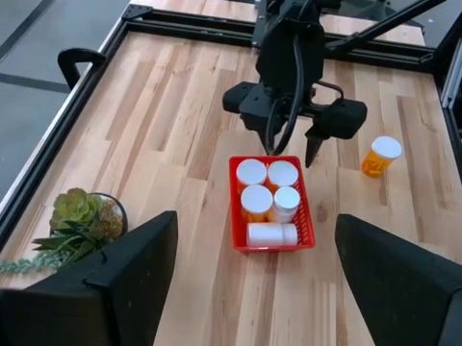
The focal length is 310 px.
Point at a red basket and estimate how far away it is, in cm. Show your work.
Location: (302, 220)
Edge pixels: (230, 205), (307, 201)
Size in the image = √((307 - 230)² + (205 - 201)²) = 77 px
Actual size ≈ 11.4 cm
Depth = focal length × actual size / size in the image = 310 × 11.4 / 77 = 45.9 cm
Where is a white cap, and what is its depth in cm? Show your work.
Location: (386, 145)
Edge pixels: (372, 148), (401, 148)
Size in the image = 401 - 372 = 29 px
Actual size ≈ 4.9 cm
Depth = focal length × actual size / size in the image = 310 × 4.9 / 29 = 52.4 cm
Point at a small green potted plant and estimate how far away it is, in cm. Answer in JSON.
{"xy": [89, 221], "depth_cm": 40.3}
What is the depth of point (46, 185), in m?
0.517
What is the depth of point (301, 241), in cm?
45.7
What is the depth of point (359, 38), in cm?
69.0
